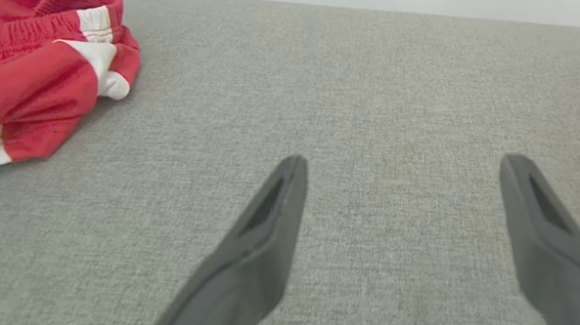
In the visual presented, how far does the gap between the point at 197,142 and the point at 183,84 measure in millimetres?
63

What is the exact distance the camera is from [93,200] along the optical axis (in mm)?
232

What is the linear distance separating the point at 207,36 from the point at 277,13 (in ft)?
0.24

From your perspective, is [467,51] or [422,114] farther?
[467,51]

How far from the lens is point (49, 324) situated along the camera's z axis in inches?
7.44

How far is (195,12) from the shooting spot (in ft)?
1.36

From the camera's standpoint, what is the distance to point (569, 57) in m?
0.32

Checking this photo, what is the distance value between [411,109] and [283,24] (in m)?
0.16

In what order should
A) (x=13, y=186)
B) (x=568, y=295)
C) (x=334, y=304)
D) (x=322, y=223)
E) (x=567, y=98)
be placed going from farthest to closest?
(x=567, y=98) > (x=13, y=186) > (x=322, y=223) > (x=334, y=304) > (x=568, y=295)

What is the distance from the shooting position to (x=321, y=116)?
0.27 meters

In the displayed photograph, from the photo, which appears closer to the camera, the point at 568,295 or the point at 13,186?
the point at 568,295

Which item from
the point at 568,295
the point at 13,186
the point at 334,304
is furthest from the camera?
the point at 13,186

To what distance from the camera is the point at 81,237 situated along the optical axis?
0.710ft

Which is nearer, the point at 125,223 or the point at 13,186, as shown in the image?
the point at 125,223

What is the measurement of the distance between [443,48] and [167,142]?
20.5cm

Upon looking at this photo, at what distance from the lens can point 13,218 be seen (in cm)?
22.9

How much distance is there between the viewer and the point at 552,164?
8.74 inches

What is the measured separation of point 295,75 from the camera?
1.006ft

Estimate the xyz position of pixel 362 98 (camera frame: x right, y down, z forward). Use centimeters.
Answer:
(4.4, -3.9, 28.1)

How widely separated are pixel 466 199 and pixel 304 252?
7.8cm

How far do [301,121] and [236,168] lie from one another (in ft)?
0.16

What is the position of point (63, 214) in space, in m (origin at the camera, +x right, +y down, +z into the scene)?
(-0.095, 0.022, 0.227)

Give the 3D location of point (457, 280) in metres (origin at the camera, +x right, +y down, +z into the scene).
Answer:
(0.067, 0.048, 0.180)
